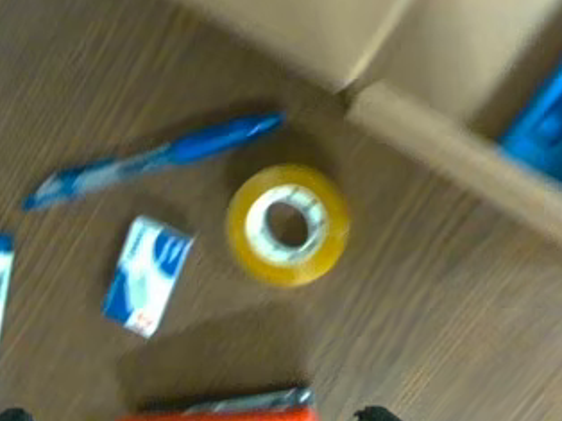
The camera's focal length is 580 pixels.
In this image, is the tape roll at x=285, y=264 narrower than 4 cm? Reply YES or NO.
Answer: NO
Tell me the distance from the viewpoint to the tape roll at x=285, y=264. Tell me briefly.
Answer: Along the camera's viewing axis, the tape roll at x=285, y=264 is 27.3 cm out.
